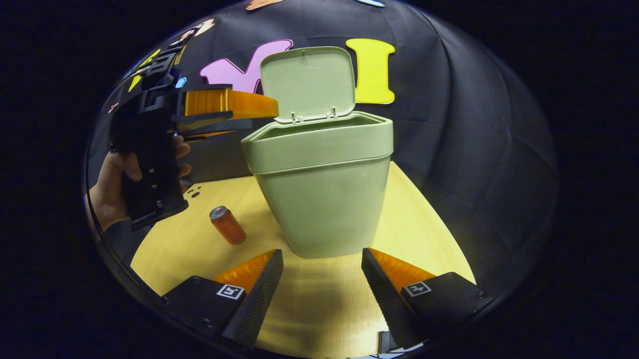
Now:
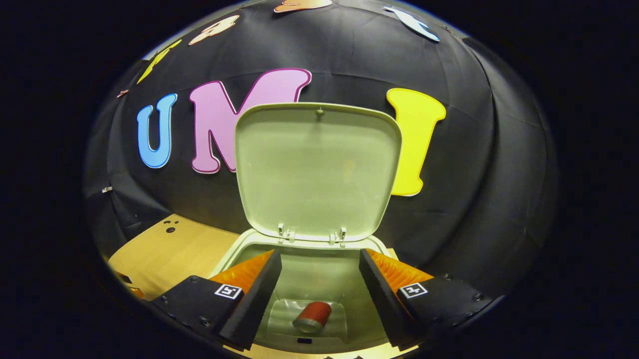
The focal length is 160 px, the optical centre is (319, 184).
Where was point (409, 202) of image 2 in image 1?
[390, 110]
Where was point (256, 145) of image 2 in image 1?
[275, 71]
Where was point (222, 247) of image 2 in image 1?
[247, 187]
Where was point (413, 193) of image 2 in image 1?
[388, 102]
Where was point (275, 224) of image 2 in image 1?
[289, 114]
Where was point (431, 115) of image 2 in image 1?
[382, 51]
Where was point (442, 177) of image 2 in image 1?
[409, 92]
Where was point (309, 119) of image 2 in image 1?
[298, 55]
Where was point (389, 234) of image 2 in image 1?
hidden
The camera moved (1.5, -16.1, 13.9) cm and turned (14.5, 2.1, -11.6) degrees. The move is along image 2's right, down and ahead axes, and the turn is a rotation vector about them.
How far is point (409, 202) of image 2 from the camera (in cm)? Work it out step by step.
Match in image 1: (390, 110)
Lens distortion: too large to triangulate
Depth by eye: about 39.1 cm
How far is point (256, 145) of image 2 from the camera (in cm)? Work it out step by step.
Match in image 1: (275, 71)
Lens distortion: too large to triangulate
Depth by eye: about 15.7 cm
